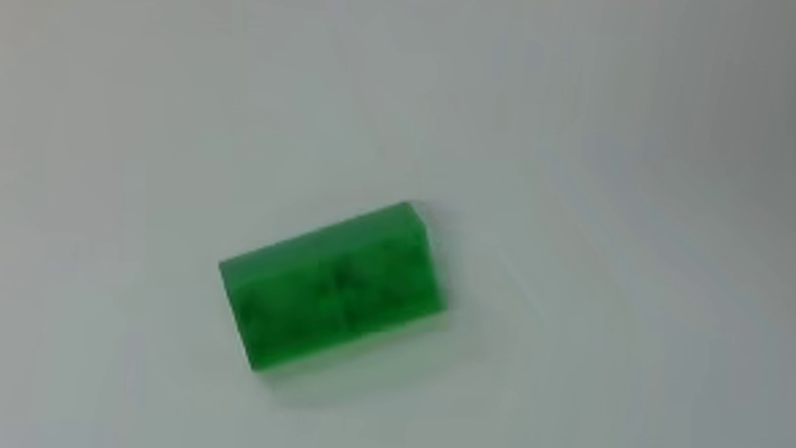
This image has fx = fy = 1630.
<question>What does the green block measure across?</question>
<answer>1.7 centimetres</answer>
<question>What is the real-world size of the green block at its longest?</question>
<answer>3.1 centimetres</answer>
